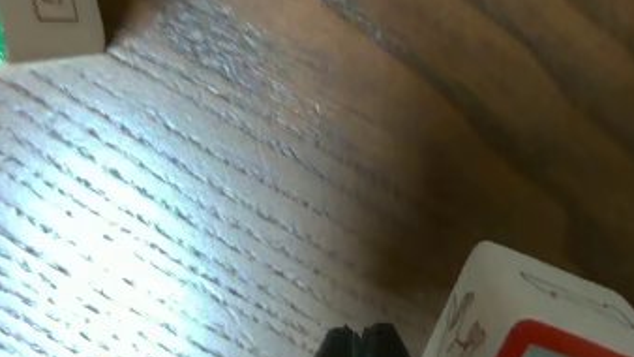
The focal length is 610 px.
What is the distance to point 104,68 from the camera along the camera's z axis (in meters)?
0.107

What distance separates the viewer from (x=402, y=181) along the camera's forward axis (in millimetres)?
108

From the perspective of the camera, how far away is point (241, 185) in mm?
110

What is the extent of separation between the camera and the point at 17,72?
10.8 cm

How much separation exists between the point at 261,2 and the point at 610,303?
0.257ft

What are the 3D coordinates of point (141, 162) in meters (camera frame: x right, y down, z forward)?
(-0.031, -0.003, 0.111)

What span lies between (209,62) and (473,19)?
46mm

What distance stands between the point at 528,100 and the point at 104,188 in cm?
7.7

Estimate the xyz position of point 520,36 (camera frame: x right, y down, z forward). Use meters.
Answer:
(0.035, -0.024, 0.100)

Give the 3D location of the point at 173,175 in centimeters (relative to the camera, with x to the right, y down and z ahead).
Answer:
(-2.5, -0.1, 11.1)

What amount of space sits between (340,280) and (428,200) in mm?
22

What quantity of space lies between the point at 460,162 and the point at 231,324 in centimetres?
5.2

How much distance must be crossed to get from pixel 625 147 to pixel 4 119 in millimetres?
110

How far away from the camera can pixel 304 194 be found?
0.110 m

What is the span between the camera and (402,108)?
0.105 metres

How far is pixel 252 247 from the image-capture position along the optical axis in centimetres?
11.3

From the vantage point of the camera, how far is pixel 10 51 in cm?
7.8

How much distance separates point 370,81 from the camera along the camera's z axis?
104 millimetres
